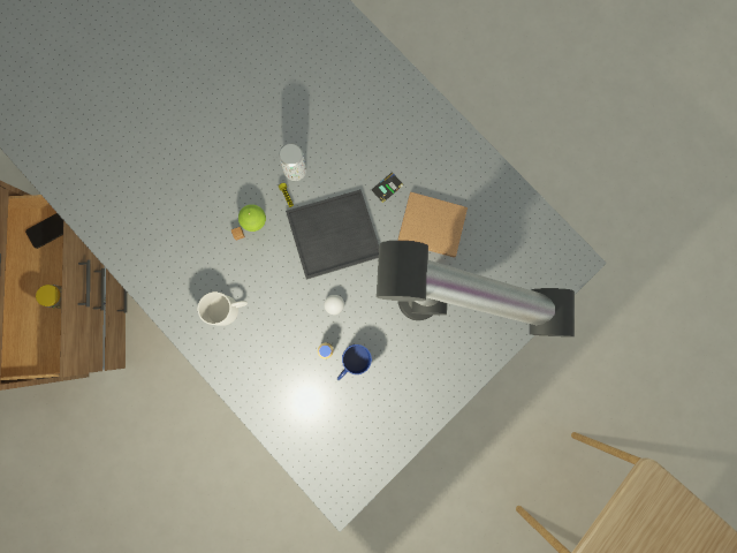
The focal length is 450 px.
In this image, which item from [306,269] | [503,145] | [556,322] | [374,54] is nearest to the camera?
[556,322]

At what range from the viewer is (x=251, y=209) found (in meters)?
1.25

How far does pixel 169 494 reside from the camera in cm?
176.5

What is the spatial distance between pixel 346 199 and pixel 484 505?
1366 millimetres

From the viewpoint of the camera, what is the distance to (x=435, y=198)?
1.34 m

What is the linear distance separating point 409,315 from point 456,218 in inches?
12.65

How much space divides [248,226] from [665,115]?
2033 mm

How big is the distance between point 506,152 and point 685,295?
101.9 centimetres

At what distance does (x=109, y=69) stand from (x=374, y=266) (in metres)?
0.99

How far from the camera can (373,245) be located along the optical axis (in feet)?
4.34

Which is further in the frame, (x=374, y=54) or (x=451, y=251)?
(x=374, y=54)

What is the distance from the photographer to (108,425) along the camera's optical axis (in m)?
1.79

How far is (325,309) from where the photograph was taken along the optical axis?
1.26 m

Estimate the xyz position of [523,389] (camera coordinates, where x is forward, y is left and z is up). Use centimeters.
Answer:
(190.5, -65.4, -47.9)

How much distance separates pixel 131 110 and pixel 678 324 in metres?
2.28

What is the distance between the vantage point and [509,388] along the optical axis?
190.3 cm

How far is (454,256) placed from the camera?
4.326 ft

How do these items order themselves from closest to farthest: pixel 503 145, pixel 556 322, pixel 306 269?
pixel 556 322 → pixel 306 269 → pixel 503 145

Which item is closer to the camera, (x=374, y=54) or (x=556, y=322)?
(x=556, y=322)

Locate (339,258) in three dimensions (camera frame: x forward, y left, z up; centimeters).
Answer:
(131.1, 8.5, 5.2)

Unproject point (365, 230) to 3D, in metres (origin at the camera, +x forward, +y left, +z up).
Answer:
(1.327, 0.008, 0.134)

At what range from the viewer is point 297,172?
127.2 cm

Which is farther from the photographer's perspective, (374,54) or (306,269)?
(374,54)
